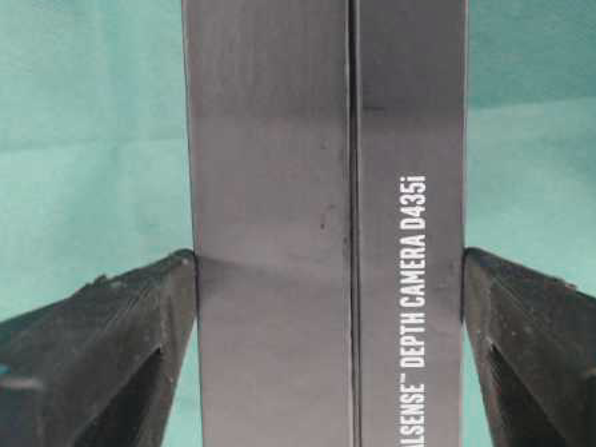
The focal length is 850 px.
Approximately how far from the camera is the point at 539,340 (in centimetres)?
11.8

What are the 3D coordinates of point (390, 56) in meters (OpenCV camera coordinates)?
(0.016, -0.030, 0.152)

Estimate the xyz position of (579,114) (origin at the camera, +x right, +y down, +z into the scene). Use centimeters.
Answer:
(9.3, -3.6, 27.9)

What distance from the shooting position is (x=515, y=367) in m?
0.131

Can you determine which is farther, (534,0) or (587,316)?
(534,0)

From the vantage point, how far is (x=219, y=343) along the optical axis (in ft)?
0.536

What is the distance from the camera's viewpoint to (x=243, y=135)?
6.15 inches

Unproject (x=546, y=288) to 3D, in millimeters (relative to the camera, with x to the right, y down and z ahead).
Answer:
(39, 10, 134)

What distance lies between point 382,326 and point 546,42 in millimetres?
148

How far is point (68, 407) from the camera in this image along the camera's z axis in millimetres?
104

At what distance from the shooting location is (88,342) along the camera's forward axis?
115mm

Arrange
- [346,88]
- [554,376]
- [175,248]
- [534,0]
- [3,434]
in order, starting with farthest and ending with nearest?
[175,248]
[534,0]
[346,88]
[554,376]
[3,434]

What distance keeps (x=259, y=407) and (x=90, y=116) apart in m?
0.146

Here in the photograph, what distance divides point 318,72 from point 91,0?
137 mm

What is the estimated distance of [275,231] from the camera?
159mm

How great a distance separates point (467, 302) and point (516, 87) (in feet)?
0.452

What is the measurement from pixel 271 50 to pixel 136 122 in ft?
0.442

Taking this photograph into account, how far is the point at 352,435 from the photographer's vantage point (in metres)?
0.166

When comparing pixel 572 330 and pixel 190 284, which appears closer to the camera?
pixel 572 330

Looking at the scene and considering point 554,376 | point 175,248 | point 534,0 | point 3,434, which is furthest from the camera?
point 175,248

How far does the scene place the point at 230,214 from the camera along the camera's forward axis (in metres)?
0.159

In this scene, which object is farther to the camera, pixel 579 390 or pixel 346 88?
pixel 346 88

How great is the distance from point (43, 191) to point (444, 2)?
179 mm
